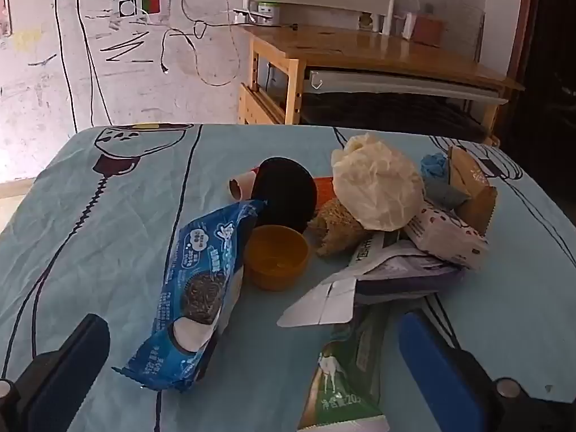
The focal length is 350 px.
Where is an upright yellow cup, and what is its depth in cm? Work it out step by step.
Location: (277, 257)
Edge pixels: (266, 291), (285, 226)
Size in pixels = √((285 − 266)² + (291 − 226)²) = 68 px
Real size ≈ 4.3 cm
Distance = focal length × real size ÷ size in pixels = 350 × 4.3 ÷ 68 = 22.1 cm
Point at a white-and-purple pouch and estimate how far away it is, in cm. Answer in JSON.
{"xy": [367, 282], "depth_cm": 14.5}
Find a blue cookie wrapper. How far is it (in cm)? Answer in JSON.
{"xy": [194, 294], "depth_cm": 18.2}
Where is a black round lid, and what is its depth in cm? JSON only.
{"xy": [286, 193], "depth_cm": 23.3}
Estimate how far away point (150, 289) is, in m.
0.200
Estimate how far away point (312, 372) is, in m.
0.160
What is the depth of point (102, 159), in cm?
31.8
